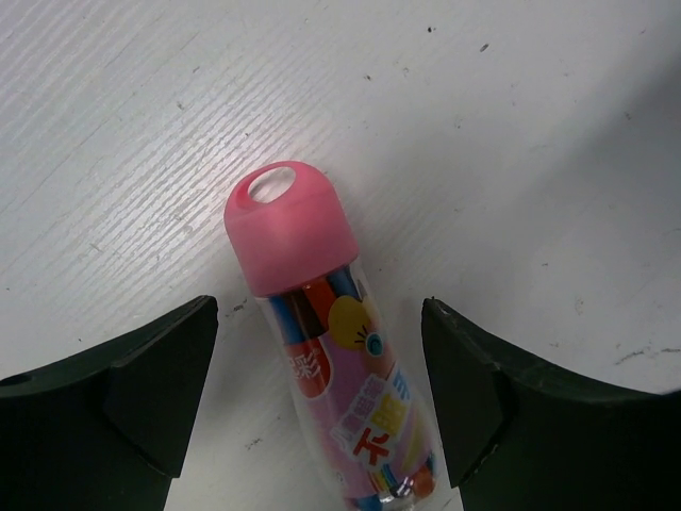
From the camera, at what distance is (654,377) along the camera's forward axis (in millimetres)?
205

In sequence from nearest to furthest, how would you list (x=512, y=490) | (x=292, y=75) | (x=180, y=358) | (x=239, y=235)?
(x=512, y=490)
(x=180, y=358)
(x=239, y=235)
(x=292, y=75)

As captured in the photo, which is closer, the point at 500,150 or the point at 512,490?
the point at 512,490

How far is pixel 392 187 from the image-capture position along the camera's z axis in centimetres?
17.7

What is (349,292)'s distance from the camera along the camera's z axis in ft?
0.48

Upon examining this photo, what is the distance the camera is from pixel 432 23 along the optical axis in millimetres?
170

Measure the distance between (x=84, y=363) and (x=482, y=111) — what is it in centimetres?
17.0

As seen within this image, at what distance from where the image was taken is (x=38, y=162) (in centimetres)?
16.0

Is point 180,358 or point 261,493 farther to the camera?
point 261,493

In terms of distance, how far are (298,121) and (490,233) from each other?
0.10 meters

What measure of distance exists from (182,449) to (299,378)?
0.149 feet

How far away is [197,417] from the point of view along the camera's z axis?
0.594 ft

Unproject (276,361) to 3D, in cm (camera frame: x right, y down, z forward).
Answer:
(-2.4, 4.4, 18.2)

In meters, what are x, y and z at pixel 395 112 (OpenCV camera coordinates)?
(0.026, -0.061, 0.173)

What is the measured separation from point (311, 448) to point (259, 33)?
0.16m

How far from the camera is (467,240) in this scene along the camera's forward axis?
0.18 metres

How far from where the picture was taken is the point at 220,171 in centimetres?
16.9

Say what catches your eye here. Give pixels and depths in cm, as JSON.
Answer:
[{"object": "white table", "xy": [511, 128], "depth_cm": 18.0}]
